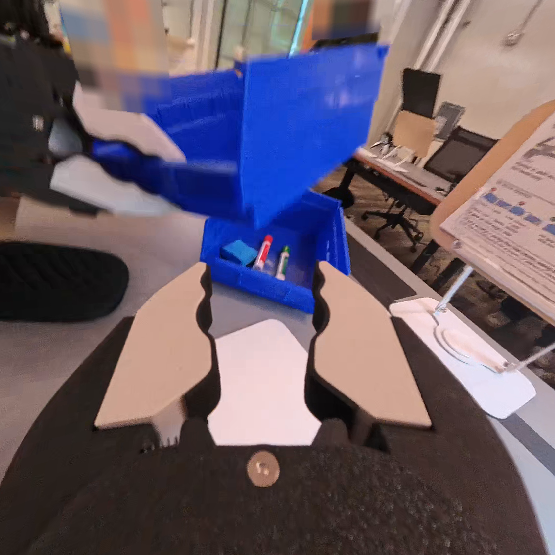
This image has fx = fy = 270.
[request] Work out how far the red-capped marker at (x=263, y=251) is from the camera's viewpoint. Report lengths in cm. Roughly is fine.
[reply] Approx. 50 centimetres.
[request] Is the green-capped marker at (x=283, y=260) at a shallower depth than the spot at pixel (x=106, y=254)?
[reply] No.
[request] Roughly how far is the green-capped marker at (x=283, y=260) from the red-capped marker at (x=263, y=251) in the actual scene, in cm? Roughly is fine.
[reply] Approx. 4 centimetres.
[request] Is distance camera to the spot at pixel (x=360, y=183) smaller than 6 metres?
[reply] Yes.
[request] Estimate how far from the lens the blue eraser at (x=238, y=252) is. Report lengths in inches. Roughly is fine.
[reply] Approx. 18 inches.
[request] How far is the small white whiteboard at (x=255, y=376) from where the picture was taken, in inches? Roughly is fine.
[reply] Approx. 13 inches.
